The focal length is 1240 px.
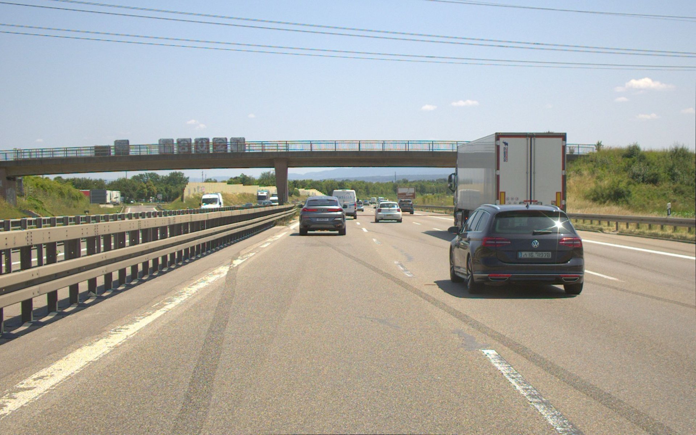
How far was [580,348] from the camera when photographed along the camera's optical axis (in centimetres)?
1258

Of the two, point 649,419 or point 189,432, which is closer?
point 189,432

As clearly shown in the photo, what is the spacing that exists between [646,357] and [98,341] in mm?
5563

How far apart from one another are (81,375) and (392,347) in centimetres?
338

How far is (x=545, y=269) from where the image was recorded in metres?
17.4

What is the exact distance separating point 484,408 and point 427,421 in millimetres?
694

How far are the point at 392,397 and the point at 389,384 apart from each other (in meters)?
0.69

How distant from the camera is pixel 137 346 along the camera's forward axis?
12.5 metres

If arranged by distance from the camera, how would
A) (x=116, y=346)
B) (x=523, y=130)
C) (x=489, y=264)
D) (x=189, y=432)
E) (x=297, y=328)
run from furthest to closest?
(x=523, y=130), (x=489, y=264), (x=297, y=328), (x=116, y=346), (x=189, y=432)

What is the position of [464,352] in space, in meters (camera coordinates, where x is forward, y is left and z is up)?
(12.16, -1.16, -1.36)

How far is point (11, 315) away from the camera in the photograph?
44.4 feet

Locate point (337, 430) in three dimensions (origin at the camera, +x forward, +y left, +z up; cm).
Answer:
(812, 5, -141)

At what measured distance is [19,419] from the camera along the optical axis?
8368mm

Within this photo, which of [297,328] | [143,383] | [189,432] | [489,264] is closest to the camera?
[189,432]

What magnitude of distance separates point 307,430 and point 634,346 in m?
5.66

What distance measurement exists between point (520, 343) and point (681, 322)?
126 inches

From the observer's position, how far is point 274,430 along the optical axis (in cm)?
811

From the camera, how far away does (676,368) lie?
36.3ft

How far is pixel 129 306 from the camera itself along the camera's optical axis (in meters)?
17.1

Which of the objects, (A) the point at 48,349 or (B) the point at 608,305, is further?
(B) the point at 608,305

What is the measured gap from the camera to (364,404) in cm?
912

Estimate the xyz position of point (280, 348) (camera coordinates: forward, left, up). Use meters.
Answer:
(12.37, 0.65, -1.34)

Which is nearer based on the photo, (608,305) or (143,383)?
(143,383)
